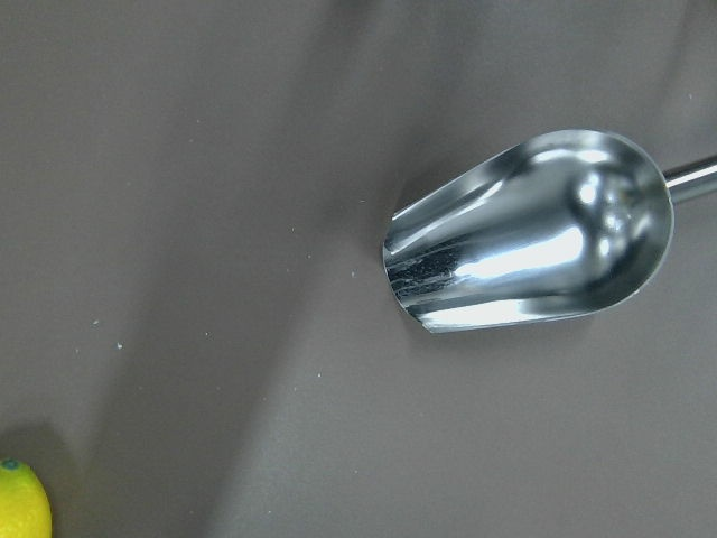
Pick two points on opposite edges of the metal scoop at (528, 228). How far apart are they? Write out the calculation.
Real size ≈ 15.1 cm
Endpoints: (383, 250), (672, 208)
Size in pixels = sqrt((672 - 383)^2 + (250 - 208)^2) = 292 px
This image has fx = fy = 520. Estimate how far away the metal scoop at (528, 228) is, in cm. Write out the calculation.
Depth = focal length * real size / size in pixels = 520 * 15.1 / 292 = 26.9 cm
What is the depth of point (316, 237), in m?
0.298
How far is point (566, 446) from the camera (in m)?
0.302
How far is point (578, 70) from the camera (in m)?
0.295
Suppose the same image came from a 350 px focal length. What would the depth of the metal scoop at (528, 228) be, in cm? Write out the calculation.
Depth = focal length * real size / size in pixels = 350 * 15.1 / 292 = 18.1 cm
